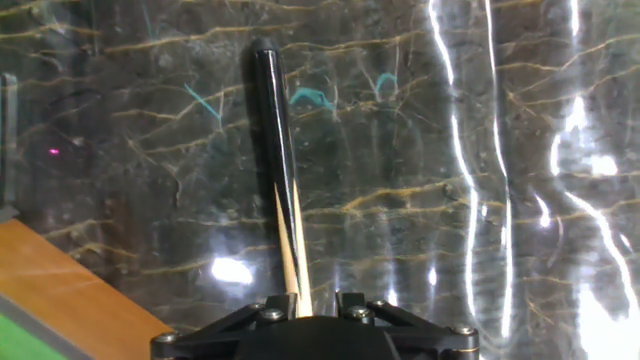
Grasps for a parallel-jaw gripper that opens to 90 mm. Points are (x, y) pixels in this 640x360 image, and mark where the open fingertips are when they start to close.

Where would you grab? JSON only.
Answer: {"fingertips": [[265, 195], [306, 184]]}

